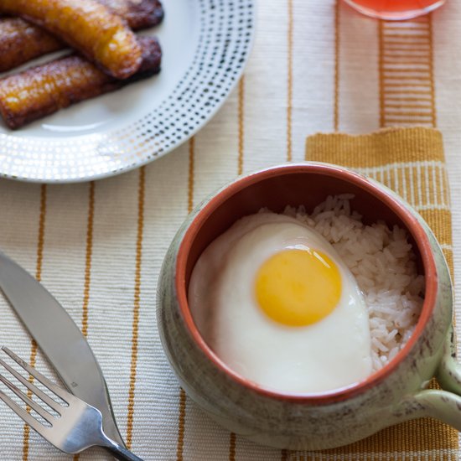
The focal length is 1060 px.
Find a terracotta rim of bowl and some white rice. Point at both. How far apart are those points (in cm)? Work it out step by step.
Terracotta rim of bowl: pixel (344, 176), depth ~ 48.6 cm
White rice: pixel (373, 271), depth ~ 49.7 cm
Offset in the image plane ~ 4.7 cm
Depth offset = 49.7 - 48.6 = 1.1 cm
Straight-line distance = sqrt(offset in the image plane**2 + depth offset**2) = sqrt(4.7**2 + 1.1**2) = 4.8 cm
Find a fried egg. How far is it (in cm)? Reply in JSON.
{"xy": [281, 306], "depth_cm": 47.4}
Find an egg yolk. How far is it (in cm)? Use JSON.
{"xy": [297, 287], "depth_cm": 48.0}
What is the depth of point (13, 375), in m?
0.517
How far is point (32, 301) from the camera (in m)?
0.545
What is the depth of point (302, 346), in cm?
46.9
